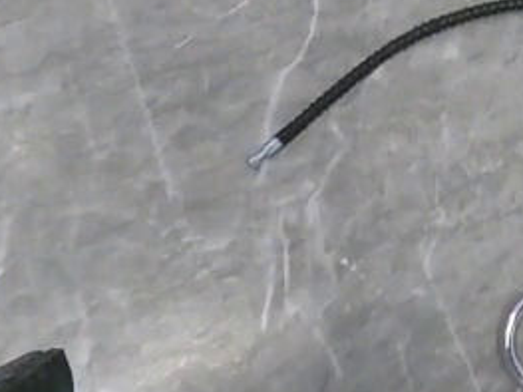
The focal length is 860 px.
Tell me how far into the scene the surface at (305, 263) sits, measured from the camera. (in centimeters)
=> I'd say 32.6cm.
I'd like the distance from the camera to the surface at (426, 110). (in centimeters)
=> I'd say 34.0cm.
Tell me the distance from the camera to the surface at (465, 263). (in centimeters)
=> I'd say 32.6cm.
What's the distance to the surface at (401, 208) from the camera position, in centimeters?
=> The depth is 33.1cm.
